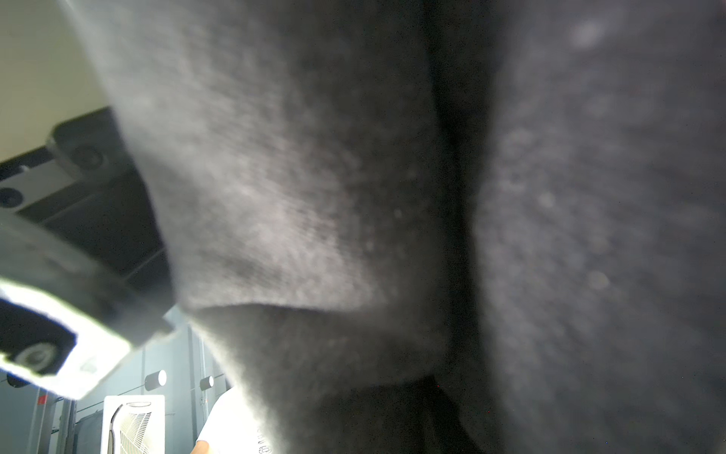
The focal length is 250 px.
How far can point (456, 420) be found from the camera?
71 millimetres

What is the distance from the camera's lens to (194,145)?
4.9 cm

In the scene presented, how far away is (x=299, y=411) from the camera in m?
0.063

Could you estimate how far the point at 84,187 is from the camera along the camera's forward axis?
0.240ft

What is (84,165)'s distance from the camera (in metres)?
0.073

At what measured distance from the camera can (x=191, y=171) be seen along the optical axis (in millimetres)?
50

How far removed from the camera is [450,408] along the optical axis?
75 mm

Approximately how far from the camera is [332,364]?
0.065 metres
